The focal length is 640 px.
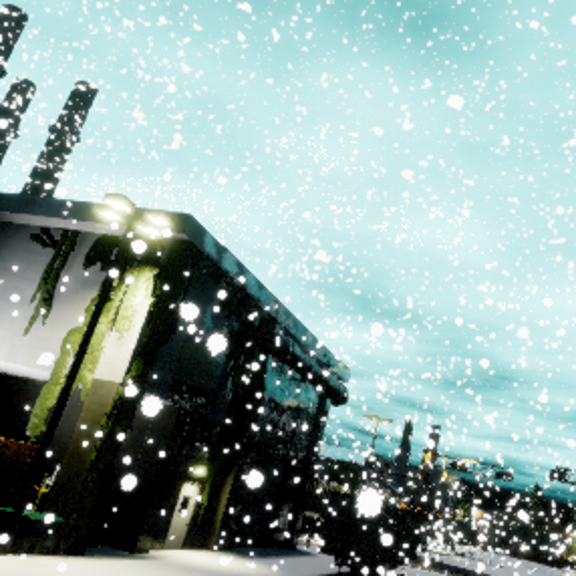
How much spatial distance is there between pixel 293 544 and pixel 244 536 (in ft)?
17.7

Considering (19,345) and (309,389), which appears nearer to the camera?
(19,345)

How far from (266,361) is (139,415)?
276 inches

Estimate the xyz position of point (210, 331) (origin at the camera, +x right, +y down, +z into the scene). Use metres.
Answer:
(-2.87, 1.71, 26.72)

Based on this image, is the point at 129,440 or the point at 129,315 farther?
the point at 129,440

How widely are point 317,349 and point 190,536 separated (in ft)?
37.2

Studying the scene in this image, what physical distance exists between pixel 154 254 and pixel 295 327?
10.9 m

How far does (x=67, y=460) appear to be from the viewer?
2080 centimetres

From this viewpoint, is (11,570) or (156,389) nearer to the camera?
(11,570)

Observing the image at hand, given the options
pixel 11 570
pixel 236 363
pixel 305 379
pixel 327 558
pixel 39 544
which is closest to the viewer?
pixel 11 570

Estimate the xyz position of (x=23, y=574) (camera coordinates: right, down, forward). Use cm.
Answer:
(-586, 653, 1636)

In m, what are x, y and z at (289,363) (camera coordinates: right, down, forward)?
(0.28, 3.50, 30.62)

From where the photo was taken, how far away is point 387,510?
91.7ft

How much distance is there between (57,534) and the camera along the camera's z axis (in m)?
19.8

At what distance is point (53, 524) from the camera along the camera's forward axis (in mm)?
19540

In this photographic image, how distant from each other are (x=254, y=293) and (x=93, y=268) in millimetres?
6432

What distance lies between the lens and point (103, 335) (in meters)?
22.6

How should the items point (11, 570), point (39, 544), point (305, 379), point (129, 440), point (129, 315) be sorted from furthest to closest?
1. point (305, 379)
2. point (129, 440)
3. point (129, 315)
4. point (39, 544)
5. point (11, 570)

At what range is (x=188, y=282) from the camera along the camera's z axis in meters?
24.5

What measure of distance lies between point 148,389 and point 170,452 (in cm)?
318

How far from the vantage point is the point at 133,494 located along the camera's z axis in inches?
948

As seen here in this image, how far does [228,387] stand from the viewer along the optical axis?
28.8 meters

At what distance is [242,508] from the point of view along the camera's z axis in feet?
104
